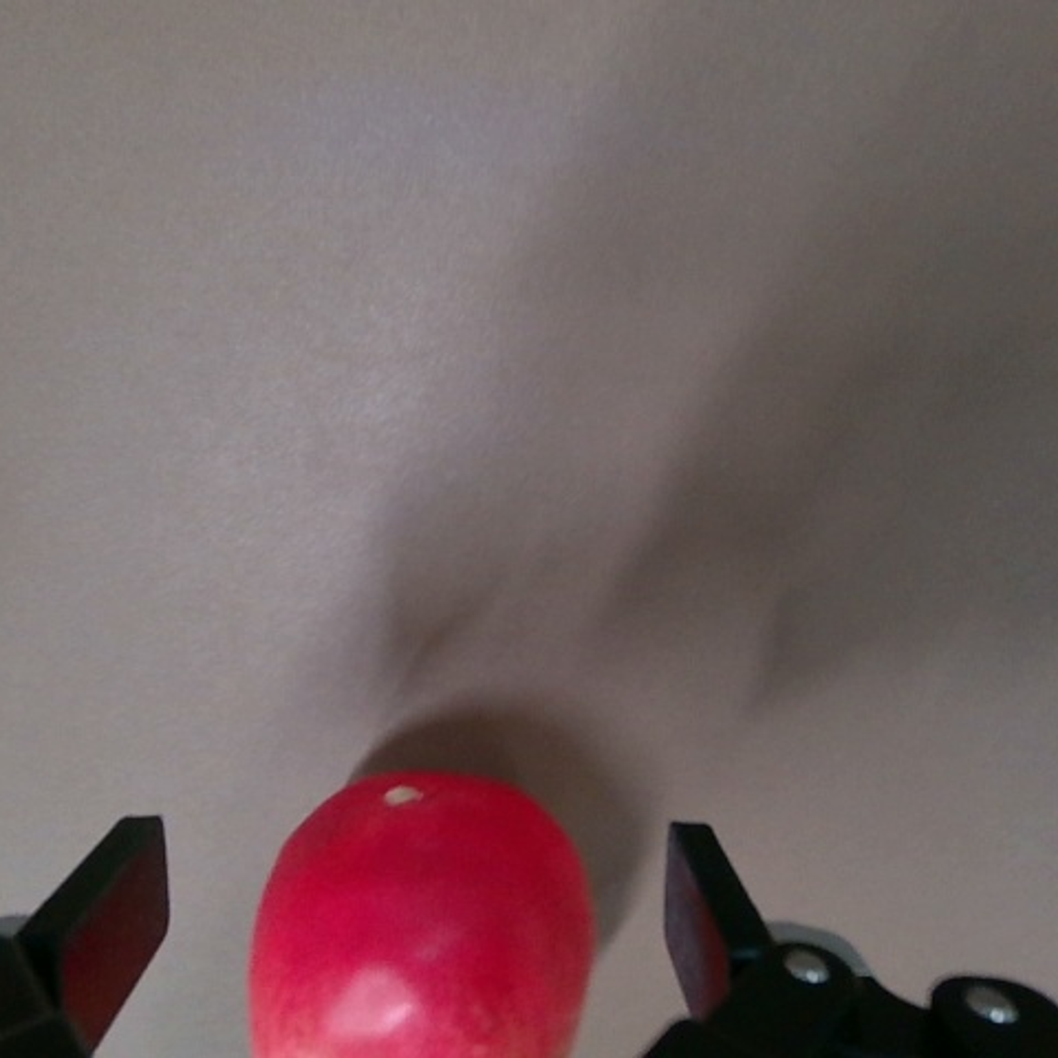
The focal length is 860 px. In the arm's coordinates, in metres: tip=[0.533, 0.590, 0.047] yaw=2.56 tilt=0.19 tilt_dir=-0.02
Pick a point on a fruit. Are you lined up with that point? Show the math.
Fruit: pixel (424, 915)
Going straight down, the gripper lands at: (431, 822)
Offset right in the image ≈ 0.001 m
Offset up in the image ≈ -0.011 m
Image right, in the arm's axes = (cos(yaw), sin(yaw)) = (cos(2.56), sin(2.56)) = (-0.836, 0.549)
Image up, in the arm's axes = (-sin(yaw), cos(yaw)) = (-0.549, -0.836)
Move = offset right × image right + offset up × image up = 0.001 × (-0.836, 0.549) + (-0.011) × (-0.549, -0.836) = (0.005, 0.010) m
New position = tip + move = (0.533, 0.590) + (0.005, 0.010) = (0.538, 0.600) m
Length of the move = √(0.005² + 0.010²) = 0.011 m
Lined up (within 0.02 m)? 0.011 < 0.02, so yes
